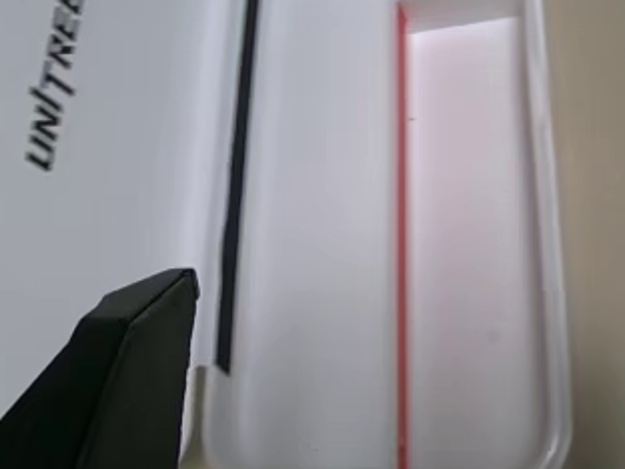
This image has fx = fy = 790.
- what is distance between the point at (215, 225) and the point at (403, 101)
Give it in centimeters.
- 6.3 cm
- From the point at (623, 159), how far is the point at (515, 419)? Give it in centimeters.
- 7.3 cm
- Estimate depth: the point at (623, 159). Give it in centimeters.
- 20.0 cm
